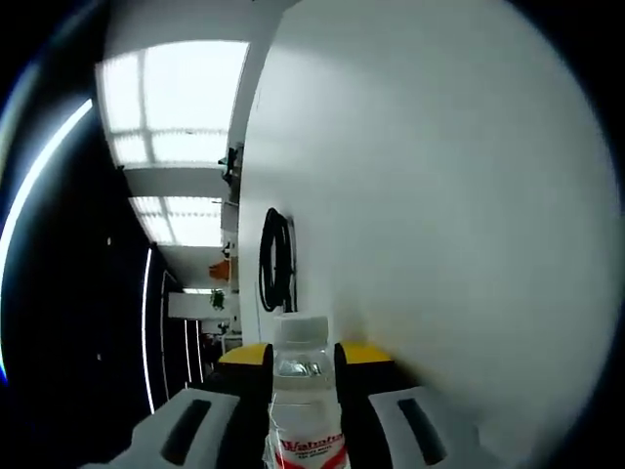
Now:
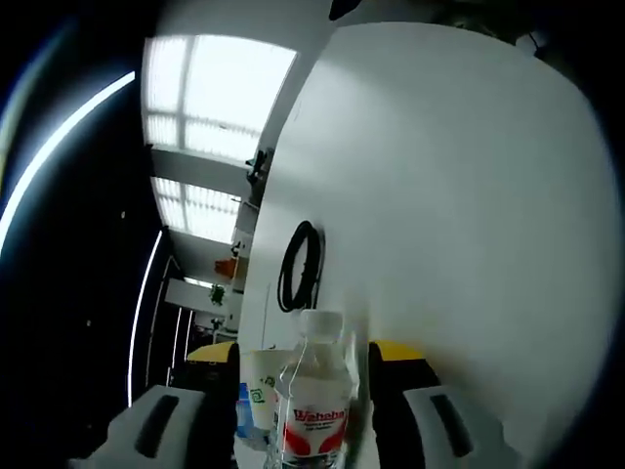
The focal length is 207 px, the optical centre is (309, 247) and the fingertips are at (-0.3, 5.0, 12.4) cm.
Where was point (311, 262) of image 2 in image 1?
[282, 252]
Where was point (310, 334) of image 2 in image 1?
[281, 343]
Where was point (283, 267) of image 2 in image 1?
[261, 261]
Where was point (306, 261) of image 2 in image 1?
[276, 253]
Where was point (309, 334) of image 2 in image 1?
[280, 343]
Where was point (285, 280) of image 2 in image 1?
[265, 276]
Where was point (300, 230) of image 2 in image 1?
[268, 219]
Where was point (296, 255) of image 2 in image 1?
[271, 247]
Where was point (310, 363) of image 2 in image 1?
[289, 378]
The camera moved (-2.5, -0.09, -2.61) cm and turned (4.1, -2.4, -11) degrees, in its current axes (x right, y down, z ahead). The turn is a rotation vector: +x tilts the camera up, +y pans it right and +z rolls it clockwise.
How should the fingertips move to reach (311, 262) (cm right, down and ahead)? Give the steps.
Match in image 1: (282, 252)
Lens distortion: small
Without the rotation = (282, 252) rotated by (-4.1, 2.4, 11) degrees = (289, 262)
Disparity in x = 289 - 311 = -22 px
Pixels from centre = 289 - 309 = -20 px
Depth = (focal length × move right - pixels from centre × move ahead) / disparity = (207 × (-2.5) - (-20) × (-2.61)) / (-22) = (-517.5 - 52.2) / (-22) = -569.7 / (-22) = 25.9 cm
Right of the camera = (x - centre x) × depth / focal length = (311 - 309) × 25.9 / 207 = 0.3 cm
Down from the camera = (y - centre y) × depth / focal length = (262 - 247) × 25.9 / 207 = 1.9 cm
From the fingertips = (right, down, depth) - fingertips = (0.3, 1.9, 25.9) - (-0.3, 5.0, 12.4) = (0.6, -3.1, 13.5) cm
Would the fingertips close on that exact spot? no
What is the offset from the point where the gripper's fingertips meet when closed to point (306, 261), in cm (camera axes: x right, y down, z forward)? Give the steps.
Match in image 1: (276, 253)
Lens distortion: small
Without the rotation = (276, 253) rotated by (-4.1, 2.4, 11) degrees = (283, 262)
Disparity in x = 283 - 306 = -23 px
Pixels from centre = 283 - 309 = -26 px
Depth = (focal length × move right - pixels from centre × move ahead) / disparity = (207 × (-2.5) - (-26) × (-2.61)) / (-23) = (-517.5 - 67.86) / (-23) = -585.36 / (-23) = 25.5 cm
Right of the camera = (x - centre x) × depth / focal length = (306 - 309) × 25.5 / 207 = -0.4 cm
Down from the camera = (y - centre y) × depth / focal length = (261 - 247) × 25.5 / 207 = 1.7 cm
From the fingertips = (right, down, depth) - fingertips = (-0.4, 1.7, 25.5) - (-0.3, 5.0, 12.4) = (-0.1, -3.3, 13.1) cm
Would the fingertips close on that exact spot? no
